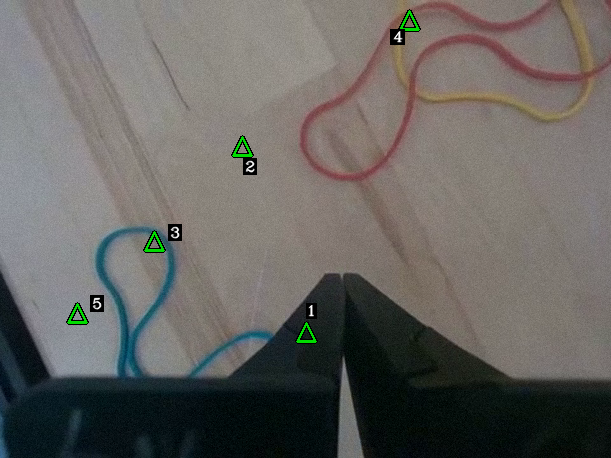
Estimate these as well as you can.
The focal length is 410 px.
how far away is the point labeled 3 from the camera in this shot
Looks like 0.19 meters.
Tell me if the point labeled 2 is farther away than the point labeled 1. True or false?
True
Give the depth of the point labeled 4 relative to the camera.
Maybe 0.17 meters.
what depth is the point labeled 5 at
I'd say 0.19 meters.
